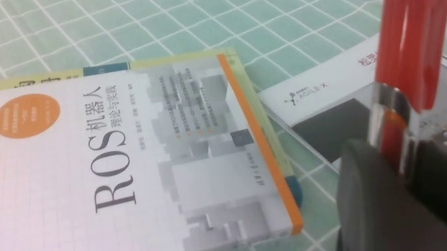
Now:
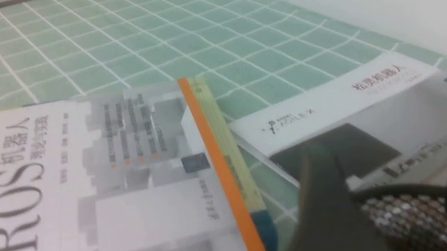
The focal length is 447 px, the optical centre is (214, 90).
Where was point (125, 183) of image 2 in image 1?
[190, 152]
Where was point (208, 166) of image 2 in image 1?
[252, 141]
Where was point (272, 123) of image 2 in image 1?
[292, 95]
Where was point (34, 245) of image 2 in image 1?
[133, 199]
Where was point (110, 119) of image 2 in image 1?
[167, 92]
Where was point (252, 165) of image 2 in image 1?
[278, 132]
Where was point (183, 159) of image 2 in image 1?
[231, 134]
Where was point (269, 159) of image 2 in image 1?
[292, 128]
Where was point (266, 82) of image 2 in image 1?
[285, 52]
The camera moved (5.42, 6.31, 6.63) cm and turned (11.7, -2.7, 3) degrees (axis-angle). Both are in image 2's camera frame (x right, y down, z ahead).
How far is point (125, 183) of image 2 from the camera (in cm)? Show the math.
Same point in image 1: (190, 152)
Lens distortion: small
With the camera's turn undone = (190, 152) rotated by (-11.7, 2.7, -3) degrees = (216, 250)
Disparity in x = 216 - 125 = 91 px
Pixels from centre = 216 - 214 = 2 px
Depth = (focal length * move right - pixels from centre * move ahead) / disparity = (447 * 5.42 - 2 * 6.63) / 91 = (2422.74 - 13.26) / 91 = 2409.48 / 91 = 26.5 cm
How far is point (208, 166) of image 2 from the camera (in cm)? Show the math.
Same point in image 1: (252, 141)
Lens distortion: small
With the camera's turn undone = (252, 141) rotated by (-11.7, 2.7, -3) degrees = (281, 235)
Disparity in x = 281 - 208 = 73 px
Pixels from centre = 281 - 214 = 67 px
Depth = (focal length * move right - pixels from centre * move ahead) / disparity = (447 * 5.42 - 67 * 6.63) / 73 = (2422.74 - 444.21) / 73 = 1978.53 / 73 = 27.1 cm
